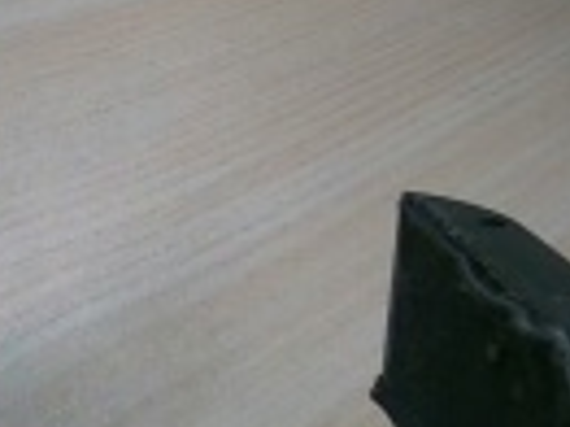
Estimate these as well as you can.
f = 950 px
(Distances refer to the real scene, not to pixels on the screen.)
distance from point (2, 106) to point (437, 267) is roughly 8 centimeters
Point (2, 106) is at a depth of 15 centimeters.
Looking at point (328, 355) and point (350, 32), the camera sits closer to point (328, 355).
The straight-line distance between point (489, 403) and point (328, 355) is 7 centimeters.
